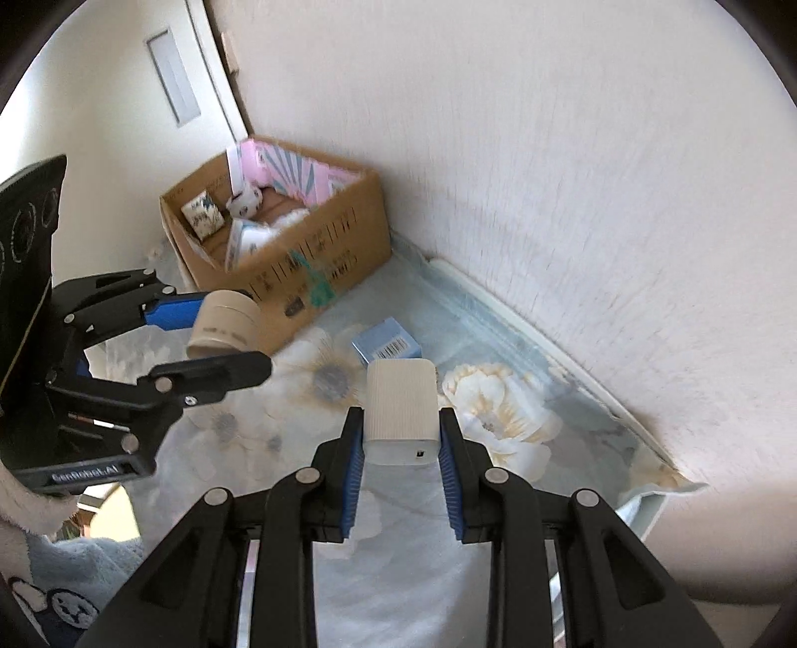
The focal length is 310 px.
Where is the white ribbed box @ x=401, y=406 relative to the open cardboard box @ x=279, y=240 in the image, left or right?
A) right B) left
A
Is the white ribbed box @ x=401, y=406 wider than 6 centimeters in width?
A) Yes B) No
B
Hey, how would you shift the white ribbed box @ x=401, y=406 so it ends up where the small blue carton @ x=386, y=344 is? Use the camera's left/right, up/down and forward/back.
left: 0.9 centimeters, up: 1.8 centimeters, forward: 10.3 centimeters
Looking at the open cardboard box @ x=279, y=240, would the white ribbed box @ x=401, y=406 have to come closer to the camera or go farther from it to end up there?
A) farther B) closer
A
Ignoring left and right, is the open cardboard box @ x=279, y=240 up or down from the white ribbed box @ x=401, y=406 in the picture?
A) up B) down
A
